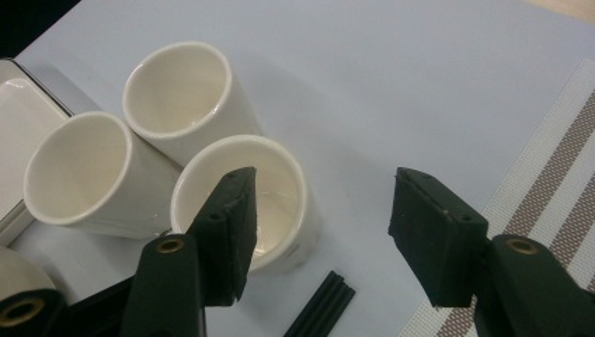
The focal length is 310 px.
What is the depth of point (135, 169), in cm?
15.5
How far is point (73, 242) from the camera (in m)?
0.22
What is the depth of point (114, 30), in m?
0.29
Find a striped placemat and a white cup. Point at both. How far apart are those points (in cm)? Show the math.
Striped placemat: at (539, 208), depth: about 17.7 cm
White cup: at (100, 179), depth: about 19.7 cm
Difference across the image: about 27.0 cm
Depth difference = 19.7 - 17.7 = 2.0 cm
Straight-line distance = sqrt(difference across the image^2 + depth difference^2) = sqrt(27.0^2 + 2.0^2) = 27.1 cm
